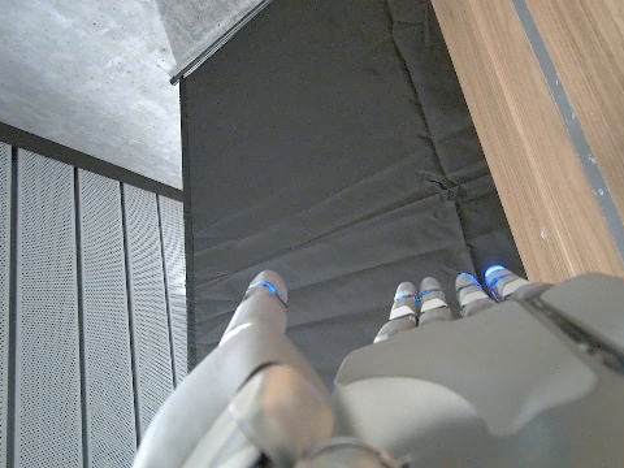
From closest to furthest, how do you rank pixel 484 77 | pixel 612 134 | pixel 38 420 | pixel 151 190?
pixel 612 134
pixel 484 77
pixel 38 420
pixel 151 190

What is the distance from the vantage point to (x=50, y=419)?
1.149 meters

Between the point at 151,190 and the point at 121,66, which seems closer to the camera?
the point at 121,66

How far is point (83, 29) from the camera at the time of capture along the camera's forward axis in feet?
3.404

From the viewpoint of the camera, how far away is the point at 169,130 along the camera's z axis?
1.475 m

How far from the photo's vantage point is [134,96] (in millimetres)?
1287

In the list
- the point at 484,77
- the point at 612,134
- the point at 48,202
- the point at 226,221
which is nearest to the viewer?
the point at 612,134

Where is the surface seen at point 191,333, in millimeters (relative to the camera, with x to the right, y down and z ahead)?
(-334, 263, 871)

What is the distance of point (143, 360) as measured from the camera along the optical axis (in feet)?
4.867

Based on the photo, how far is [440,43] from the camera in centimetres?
62.3

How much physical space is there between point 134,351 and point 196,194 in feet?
2.973

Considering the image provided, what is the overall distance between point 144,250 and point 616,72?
1.850 m

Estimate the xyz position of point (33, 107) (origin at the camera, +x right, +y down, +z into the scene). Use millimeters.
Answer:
(-1026, -432, 1275)

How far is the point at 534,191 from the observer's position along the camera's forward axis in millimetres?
297

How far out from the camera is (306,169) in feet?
2.560

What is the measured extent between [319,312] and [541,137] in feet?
1.785

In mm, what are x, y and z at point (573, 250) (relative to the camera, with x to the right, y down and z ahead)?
(251, 14, 242)

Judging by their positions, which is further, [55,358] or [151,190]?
[151,190]

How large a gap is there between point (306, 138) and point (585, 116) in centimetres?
66.7

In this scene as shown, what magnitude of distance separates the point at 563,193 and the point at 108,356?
166.4cm

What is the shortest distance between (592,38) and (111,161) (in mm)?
1873

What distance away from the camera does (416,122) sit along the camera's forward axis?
2.059 feet
